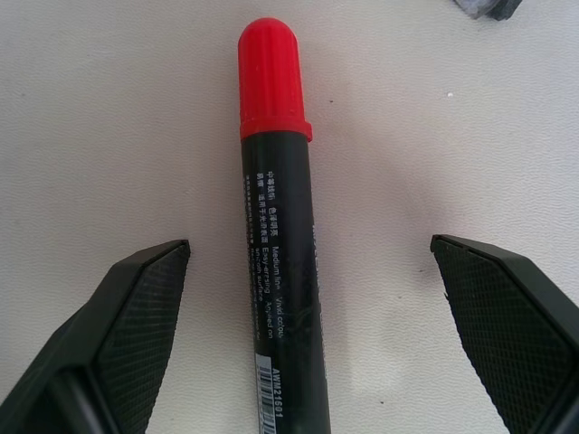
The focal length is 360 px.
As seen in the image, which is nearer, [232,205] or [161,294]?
[161,294]

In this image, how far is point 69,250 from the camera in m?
0.099

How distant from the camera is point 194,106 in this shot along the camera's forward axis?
10.3 cm

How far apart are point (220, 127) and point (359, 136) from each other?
0.040 m

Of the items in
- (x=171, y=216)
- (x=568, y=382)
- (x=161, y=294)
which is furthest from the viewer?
(x=171, y=216)

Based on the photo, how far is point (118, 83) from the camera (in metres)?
0.103

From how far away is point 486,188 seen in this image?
10.4 centimetres

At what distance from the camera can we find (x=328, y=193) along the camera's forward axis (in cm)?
10.2

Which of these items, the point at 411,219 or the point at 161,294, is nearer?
the point at 161,294

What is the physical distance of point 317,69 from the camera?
0.343 feet

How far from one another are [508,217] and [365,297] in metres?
0.049

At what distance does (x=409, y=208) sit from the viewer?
102 millimetres

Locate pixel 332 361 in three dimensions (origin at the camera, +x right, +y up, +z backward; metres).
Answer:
(0.014, -0.040, -0.098)

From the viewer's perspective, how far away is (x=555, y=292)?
0.064m

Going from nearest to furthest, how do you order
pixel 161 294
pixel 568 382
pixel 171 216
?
1. pixel 568 382
2. pixel 161 294
3. pixel 171 216

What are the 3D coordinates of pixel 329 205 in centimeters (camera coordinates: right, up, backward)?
(1.3, 0.3, -10.2)

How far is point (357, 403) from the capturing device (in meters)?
0.098

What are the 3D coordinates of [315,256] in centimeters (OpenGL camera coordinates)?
(0.8, -1.0, -9.0)

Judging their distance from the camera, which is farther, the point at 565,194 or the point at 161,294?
the point at 565,194

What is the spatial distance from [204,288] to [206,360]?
0.019m

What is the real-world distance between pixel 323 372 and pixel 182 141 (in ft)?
0.240

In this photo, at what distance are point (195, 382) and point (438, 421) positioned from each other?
67 millimetres
